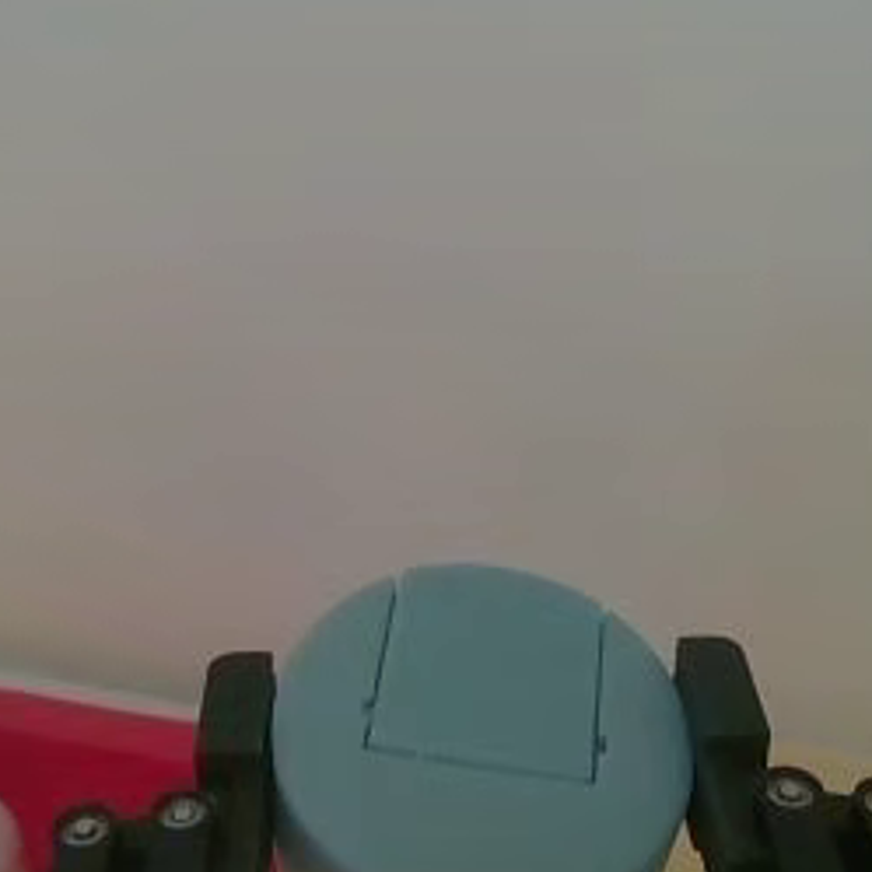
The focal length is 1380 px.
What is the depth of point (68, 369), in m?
0.44
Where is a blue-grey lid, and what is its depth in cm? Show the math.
Location: (471, 768)
Edges: (278, 780), (688, 764)
Size in the image = √((688 − 278)² + (780 − 764)²) = 410 px
True size ≈ 4.5 cm
Distance from the camera = focal length × true size / size in the image = 1380 × 4.5 / 410 = 15.1 cm
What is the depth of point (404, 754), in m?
0.15
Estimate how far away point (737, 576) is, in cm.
42.2
